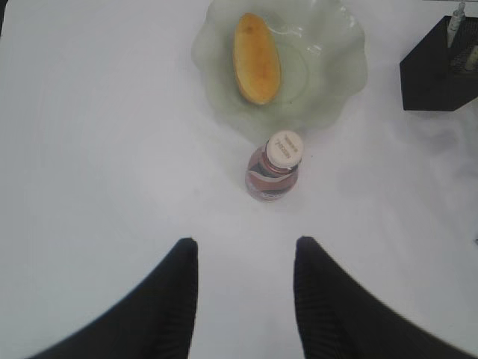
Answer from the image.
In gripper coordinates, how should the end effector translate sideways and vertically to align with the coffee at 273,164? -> right 27 millimeters, down 43 millimeters
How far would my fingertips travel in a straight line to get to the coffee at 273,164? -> 212 millimeters
